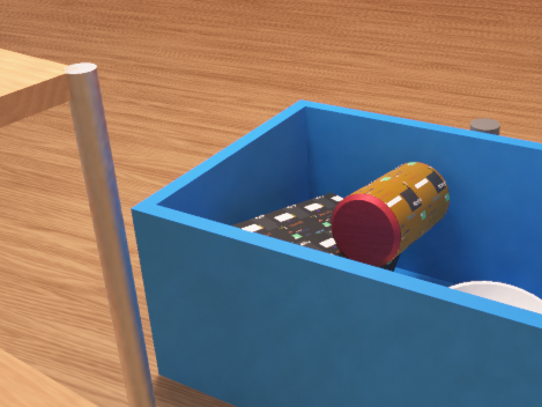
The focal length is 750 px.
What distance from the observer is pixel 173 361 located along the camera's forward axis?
66.6 cm

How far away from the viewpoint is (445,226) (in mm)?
744

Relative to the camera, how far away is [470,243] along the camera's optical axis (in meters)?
0.737

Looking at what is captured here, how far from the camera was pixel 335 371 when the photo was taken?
1.832 ft

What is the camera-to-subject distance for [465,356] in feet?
1.589

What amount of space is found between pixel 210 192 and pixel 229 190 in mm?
28

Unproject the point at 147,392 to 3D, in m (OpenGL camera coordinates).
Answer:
(-0.091, -0.140, -0.571)

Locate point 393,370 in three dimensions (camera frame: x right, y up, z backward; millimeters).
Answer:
(86, -116, -525)

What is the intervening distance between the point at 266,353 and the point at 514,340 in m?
0.207

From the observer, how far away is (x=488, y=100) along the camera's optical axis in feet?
3.970

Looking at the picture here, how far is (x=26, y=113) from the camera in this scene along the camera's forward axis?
43.7cm

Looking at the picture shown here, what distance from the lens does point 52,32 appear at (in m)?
1.700

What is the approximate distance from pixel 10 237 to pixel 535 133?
0.730 metres

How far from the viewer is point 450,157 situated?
70.7cm

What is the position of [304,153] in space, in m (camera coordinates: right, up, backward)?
(0.036, 0.053, -0.796)
